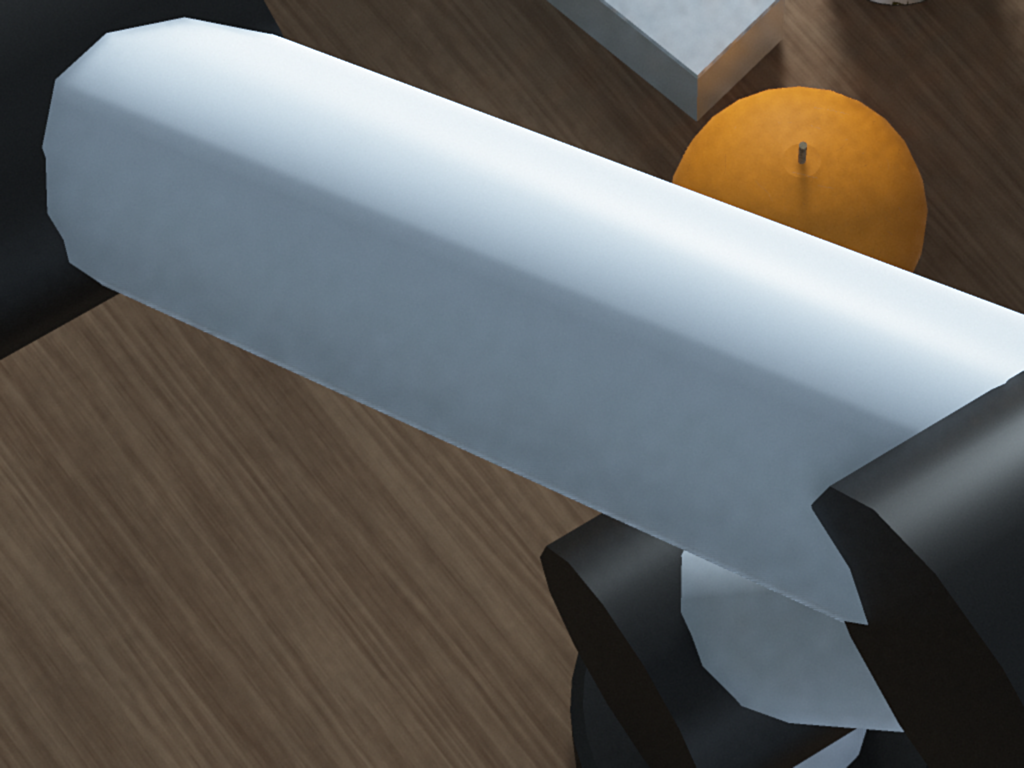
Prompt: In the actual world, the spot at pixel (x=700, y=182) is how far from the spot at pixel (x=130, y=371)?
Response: 20.2 centimetres

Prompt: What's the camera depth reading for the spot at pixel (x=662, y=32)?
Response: 107.7 centimetres

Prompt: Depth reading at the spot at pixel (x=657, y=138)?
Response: 109.6 centimetres

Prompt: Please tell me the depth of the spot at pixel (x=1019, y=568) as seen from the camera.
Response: 54.7 centimetres

